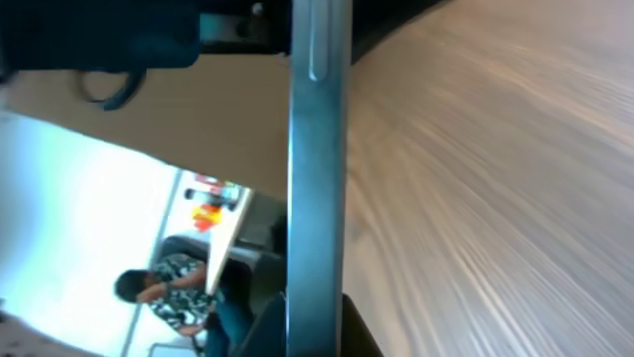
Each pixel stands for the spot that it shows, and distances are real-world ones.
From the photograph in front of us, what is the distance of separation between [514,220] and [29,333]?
1.264ft

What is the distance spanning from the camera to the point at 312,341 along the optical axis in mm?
67

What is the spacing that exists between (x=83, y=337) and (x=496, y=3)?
311.6cm

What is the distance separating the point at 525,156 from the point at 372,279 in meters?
0.242

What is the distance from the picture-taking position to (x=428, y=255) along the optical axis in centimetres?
42.0

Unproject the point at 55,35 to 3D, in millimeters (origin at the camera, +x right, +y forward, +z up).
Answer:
(-67, 107, 36)

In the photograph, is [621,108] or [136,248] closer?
[621,108]

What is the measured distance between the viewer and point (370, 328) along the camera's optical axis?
48.7 cm

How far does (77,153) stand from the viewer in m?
2.345

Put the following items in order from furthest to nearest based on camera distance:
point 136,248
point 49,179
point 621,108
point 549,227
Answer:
point 136,248
point 49,179
point 549,227
point 621,108

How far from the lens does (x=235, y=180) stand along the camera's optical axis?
868mm

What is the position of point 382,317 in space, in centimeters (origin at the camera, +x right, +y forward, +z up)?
(7.0, 46.8, -14.8)

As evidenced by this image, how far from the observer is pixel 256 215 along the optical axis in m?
2.441

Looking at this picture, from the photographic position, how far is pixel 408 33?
1.932 ft

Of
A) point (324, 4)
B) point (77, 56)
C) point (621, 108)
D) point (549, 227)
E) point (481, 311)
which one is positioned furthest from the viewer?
point (481, 311)

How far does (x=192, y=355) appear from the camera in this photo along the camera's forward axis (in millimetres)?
2954

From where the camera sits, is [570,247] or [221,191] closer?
[570,247]

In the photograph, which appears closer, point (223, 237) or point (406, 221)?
point (406, 221)

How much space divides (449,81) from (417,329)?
0.832 ft

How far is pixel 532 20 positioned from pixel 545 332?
251 mm

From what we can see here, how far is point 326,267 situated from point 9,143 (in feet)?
8.970

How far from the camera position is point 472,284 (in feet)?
1.163

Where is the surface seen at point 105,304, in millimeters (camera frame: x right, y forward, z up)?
(-1320, 2715, -785)
